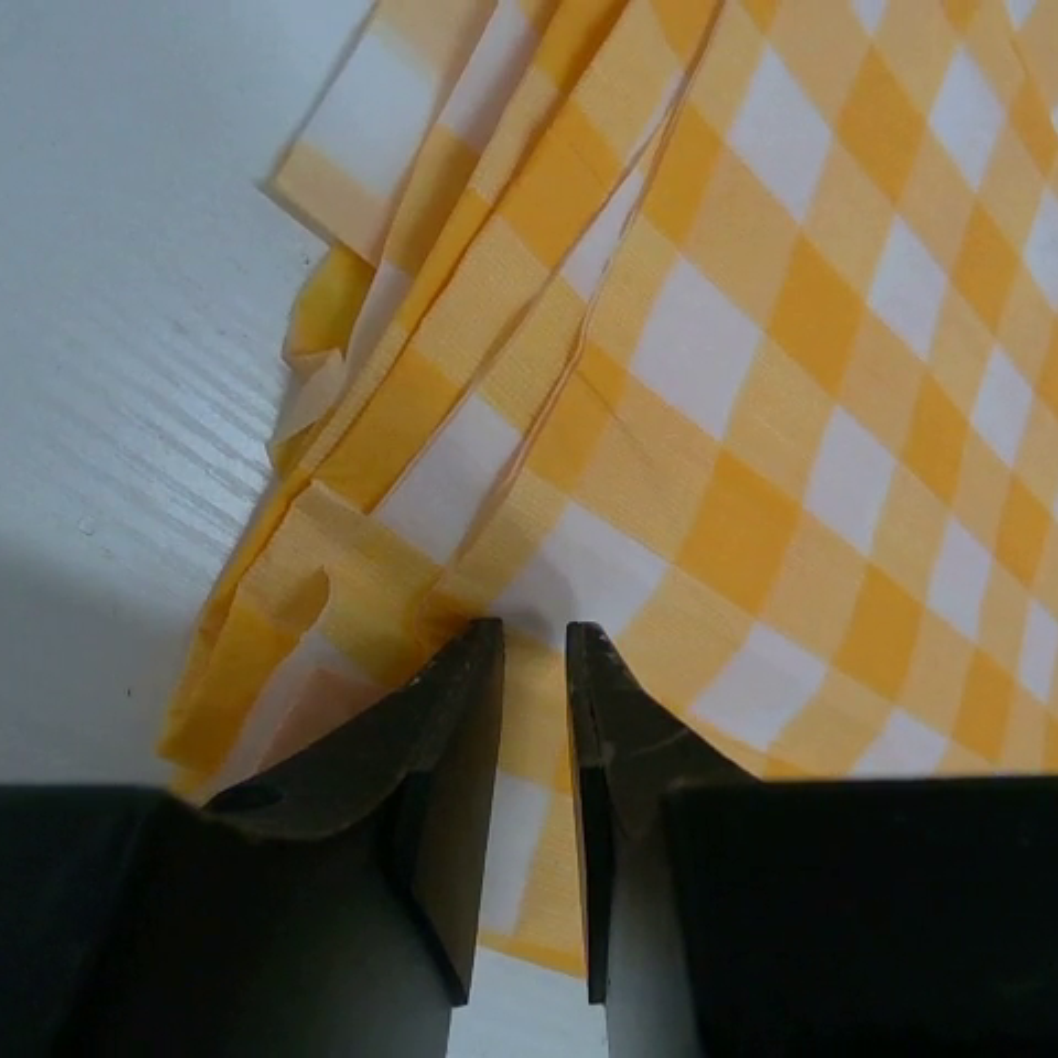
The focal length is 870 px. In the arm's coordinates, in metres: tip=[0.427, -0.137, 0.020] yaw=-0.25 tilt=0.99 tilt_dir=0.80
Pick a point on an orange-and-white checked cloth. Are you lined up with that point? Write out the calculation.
Orange-and-white checked cloth: at (810, 353)
Where the gripper would land if it went straight down: (545, 635)
Error right in the picture ≈ 0.064 m
Error up in the picture ≈ 0.052 m
Picture right, in the arm's axes = (cos(yaw), sin(yaw)) = (cos(-0.25), sin(-0.25)) = (0.969, -0.247)
Picture up, in the arm's axes = (-sin(yaw), cos(yaw)) = (0.247, 0.969)
Move = error right × picture right + error up × picture up = 0.064 × (0.969, -0.247) + 0.052 × (0.247, 0.969) = (0.075, 0.035) m
Target = tip + move = (0.427, -0.137) + (0.075, 0.035) = (0.502, -0.102) m
Distance to move = √(0.075² + 0.035²) = 0.083 m
Lined up (within 0.02 m)? 0.083 ≥ 0.02, so no
